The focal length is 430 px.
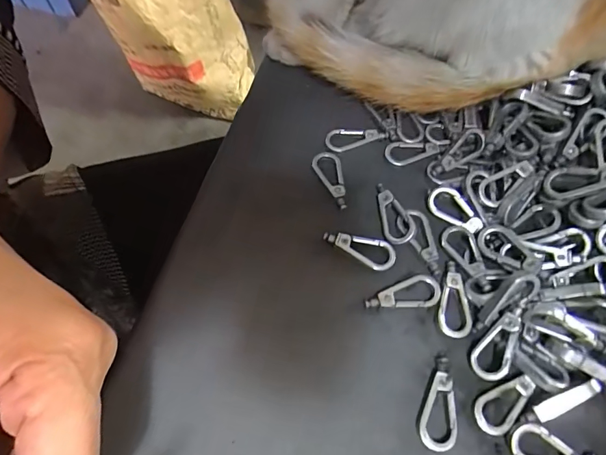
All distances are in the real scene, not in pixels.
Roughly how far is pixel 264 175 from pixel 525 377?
0.524 ft

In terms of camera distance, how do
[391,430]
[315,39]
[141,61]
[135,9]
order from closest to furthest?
[391,430] → [315,39] → [135,9] → [141,61]

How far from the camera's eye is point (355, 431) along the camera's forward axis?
18.2 centimetres

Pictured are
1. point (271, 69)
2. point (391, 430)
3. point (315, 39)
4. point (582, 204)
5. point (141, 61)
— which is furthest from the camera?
point (141, 61)

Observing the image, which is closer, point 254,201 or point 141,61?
point 254,201

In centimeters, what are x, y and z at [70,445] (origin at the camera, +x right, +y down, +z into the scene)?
(-6.7, 6.3, 12.4)

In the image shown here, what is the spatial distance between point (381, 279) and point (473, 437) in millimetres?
77

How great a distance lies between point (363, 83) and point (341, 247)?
9.8 centimetres

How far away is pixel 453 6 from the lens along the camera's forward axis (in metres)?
0.195

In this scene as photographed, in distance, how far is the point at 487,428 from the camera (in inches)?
7.02

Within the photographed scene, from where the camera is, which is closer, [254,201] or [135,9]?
[254,201]

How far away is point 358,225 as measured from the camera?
8.61 inches

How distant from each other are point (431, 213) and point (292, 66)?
13.1 cm

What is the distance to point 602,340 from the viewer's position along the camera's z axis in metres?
0.188

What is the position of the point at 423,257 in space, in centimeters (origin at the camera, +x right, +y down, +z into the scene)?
(6.0, 1.5, 21.3)

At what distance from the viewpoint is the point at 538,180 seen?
0.715 ft

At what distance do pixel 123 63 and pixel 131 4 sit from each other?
1.356ft

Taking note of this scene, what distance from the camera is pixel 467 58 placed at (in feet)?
0.722

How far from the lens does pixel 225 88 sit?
1058 millimetres

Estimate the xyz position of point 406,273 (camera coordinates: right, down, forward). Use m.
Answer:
(0.051, 0.023, 0.210)

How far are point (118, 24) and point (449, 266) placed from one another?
3.166 ft

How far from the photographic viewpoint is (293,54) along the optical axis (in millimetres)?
262
